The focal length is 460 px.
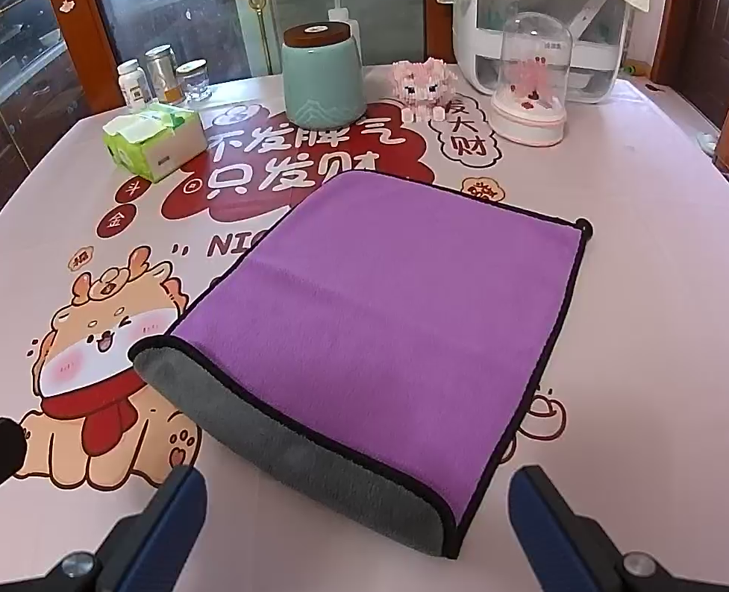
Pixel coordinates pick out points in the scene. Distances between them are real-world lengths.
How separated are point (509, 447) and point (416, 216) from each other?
249mm

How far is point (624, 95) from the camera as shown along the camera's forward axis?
2.228 ft

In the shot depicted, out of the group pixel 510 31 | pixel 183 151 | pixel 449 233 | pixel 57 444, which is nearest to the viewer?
pixel 57 444

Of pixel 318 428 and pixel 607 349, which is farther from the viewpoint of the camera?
pixel 607 349

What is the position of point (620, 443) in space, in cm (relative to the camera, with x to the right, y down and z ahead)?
(19.3, 10.5, 29.0)

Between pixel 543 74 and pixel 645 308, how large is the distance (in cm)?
31.8

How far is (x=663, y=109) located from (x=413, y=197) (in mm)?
2788

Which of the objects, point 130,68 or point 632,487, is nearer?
point 632,487

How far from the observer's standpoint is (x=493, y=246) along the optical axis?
16.60 inches

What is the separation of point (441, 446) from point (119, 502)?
0.802 feet

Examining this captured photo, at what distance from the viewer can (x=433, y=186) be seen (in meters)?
0.491

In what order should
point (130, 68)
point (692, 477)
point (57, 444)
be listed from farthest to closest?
point (130, 68), point (57, 444), point (692, 477)

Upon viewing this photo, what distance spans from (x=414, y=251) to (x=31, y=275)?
1.532ft

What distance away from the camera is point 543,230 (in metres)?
0.432

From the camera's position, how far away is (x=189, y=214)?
0.500 metres

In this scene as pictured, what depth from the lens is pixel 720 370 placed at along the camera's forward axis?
1.051 ft

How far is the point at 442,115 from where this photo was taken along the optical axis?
594 mm

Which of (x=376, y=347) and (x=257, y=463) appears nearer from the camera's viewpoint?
(x=257, y=463)

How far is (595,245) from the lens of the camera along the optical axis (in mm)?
425

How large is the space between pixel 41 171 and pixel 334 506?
77.8 cm

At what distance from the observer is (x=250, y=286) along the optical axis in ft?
1.335

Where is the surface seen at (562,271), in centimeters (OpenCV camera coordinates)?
(18.2, -2.6, 39.5)

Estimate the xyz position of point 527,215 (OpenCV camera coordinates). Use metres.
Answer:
(0.168, -0.085, 0.446)
